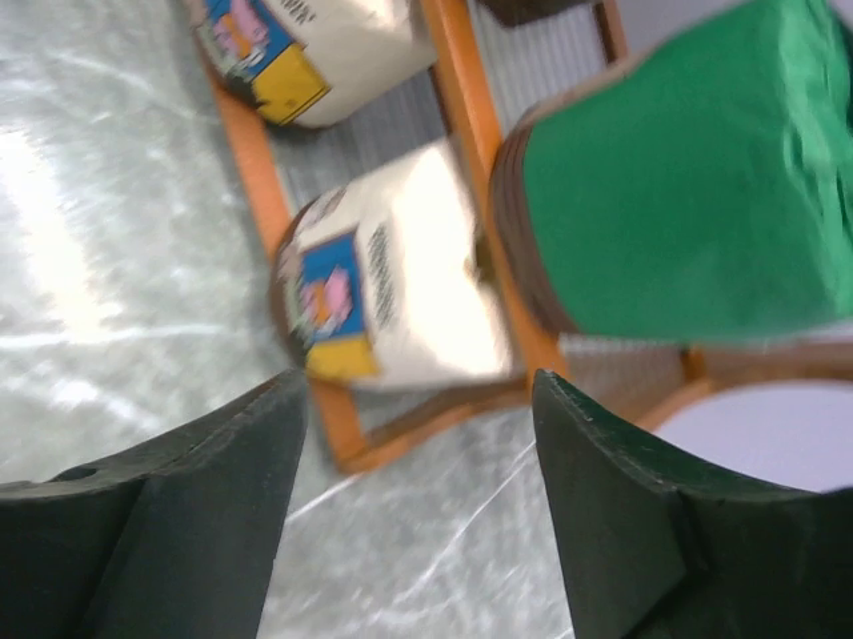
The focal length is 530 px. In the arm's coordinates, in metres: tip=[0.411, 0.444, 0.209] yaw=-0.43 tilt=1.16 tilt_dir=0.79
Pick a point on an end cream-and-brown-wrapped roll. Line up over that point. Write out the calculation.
End cream-and-brown-wrapped roll: pixel (401, 266)
Where the gripper would land: (226, 391)
Error right in the image: about 0.028 m
Error up in the image: about 0.049 m
Image right, in the arm's axes = (cos(yaw), sin(yaw)) = (cos(-0.43), sin(-0.43)) = (0.909, -0.417)
Image up, in the arm's axes = (-sin(yaw), cos(yaw)) = (0.417, 0.909)
Move = error right * image right + error up * image up = 0.028 * (0.909, -0.417) + 0.049 * (0.417, 0.909) = (0.046, 0.033) m
Goal = tip + move = (0.411, 0.444) + (0.046, 0.033) = (0.457, 0.477) m
Length of the move = sqrt(0.046^2 + 0.033^2) = 0.057 m
Already lined up (within 0.02 m)? 0.057 >= 0.02, so no
